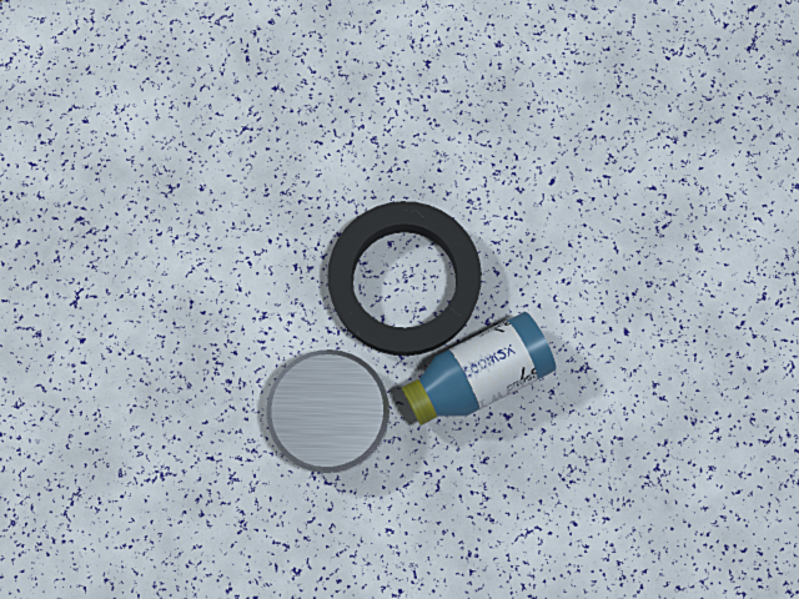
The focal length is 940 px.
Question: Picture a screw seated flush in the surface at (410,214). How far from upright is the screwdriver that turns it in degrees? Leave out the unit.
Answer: 0

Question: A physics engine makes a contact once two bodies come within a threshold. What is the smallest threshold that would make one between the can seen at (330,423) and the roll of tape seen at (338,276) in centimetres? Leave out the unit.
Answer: 1.3

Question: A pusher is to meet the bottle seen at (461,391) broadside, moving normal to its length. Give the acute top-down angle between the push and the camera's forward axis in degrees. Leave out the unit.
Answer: 27

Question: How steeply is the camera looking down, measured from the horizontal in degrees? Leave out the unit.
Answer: 79

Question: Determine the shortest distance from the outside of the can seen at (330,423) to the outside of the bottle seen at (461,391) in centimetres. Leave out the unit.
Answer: 1.1

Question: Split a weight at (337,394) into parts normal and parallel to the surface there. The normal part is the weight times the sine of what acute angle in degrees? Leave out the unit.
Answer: 90

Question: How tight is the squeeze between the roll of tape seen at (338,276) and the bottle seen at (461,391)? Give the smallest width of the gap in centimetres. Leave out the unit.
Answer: 0.7

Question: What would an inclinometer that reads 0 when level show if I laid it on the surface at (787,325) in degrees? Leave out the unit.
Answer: 0

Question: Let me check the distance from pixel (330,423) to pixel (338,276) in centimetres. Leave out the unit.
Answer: 10.6

